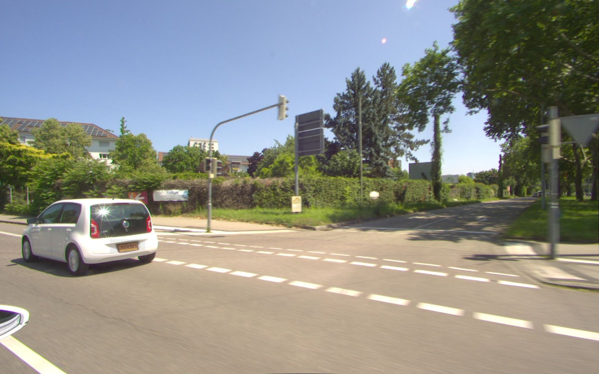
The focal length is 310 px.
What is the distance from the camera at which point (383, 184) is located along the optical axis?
29933 mm

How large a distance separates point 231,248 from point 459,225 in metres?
11.5

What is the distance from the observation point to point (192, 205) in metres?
20.0

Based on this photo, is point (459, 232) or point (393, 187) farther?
point (393, 187)

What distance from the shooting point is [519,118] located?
3256 centimetres

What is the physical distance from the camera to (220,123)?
1323 cm

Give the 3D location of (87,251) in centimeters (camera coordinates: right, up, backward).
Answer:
(-398, -107, -573)

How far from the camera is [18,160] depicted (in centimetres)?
2555

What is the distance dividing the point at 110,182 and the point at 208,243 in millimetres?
13998

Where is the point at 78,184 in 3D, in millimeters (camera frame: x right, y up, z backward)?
(-14735, 541, -20363)

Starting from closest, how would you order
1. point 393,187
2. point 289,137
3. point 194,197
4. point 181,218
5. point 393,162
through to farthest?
point 181,218 < point 194,197 < point 393,187 < point 393,162 < point 289,137

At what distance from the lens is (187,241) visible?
10.8 m

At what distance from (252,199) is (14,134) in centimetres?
5717

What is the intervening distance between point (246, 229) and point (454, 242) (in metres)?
8.74

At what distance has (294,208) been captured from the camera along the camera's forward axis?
17441mm

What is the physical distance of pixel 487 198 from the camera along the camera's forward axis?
201ft

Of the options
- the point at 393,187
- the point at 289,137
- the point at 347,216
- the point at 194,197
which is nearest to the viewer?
the point at 347,216

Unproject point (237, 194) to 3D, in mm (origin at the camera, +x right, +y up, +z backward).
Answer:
(-4178, -86, -20416)

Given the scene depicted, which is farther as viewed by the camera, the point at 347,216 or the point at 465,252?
the point at 347,216

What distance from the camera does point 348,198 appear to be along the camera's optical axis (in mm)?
24993

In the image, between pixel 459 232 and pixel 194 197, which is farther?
pixel 194 197

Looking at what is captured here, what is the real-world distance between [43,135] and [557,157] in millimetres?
68014

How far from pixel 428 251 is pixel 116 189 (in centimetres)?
1908
